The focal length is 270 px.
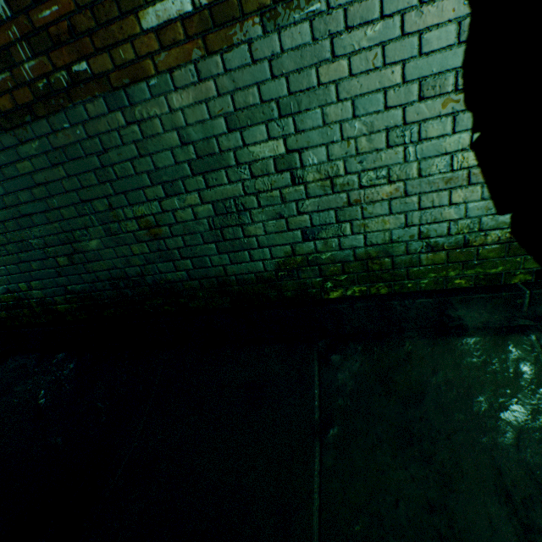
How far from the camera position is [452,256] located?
5.45 ft

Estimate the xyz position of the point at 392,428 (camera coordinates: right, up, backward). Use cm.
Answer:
(68, -87, -151)

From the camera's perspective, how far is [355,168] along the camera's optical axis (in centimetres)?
154

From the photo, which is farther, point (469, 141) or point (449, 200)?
point (449, 200)

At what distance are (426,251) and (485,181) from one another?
1.53 ft

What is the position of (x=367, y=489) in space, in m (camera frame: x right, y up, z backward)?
(0.48, -1.08, -1.34)

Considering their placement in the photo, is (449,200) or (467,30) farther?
(449,200)

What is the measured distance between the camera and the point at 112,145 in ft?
5.78

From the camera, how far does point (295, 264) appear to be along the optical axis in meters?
1.90

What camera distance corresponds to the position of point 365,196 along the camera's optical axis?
1.60 m

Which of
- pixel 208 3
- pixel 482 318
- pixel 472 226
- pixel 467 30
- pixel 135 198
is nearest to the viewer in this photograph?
pixel 467 30

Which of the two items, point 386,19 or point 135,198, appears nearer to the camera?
point 386,19

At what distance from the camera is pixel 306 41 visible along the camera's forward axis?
52.2 inches

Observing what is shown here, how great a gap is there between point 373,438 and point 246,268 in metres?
1.30

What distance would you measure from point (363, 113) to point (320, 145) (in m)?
0.26

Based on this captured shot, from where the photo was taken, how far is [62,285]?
2.47 meters

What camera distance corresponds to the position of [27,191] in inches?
81.3

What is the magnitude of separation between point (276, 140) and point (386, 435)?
5.80 ft

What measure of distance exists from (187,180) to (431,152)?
56.7 inches

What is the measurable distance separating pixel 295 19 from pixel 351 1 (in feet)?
0.84

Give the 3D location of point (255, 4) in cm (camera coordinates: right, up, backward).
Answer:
(-7, 127, -129)

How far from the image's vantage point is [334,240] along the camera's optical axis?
177 cm

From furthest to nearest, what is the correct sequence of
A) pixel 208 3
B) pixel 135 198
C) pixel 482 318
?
pixel 135 198
pixel 482 318
pixel 208 3
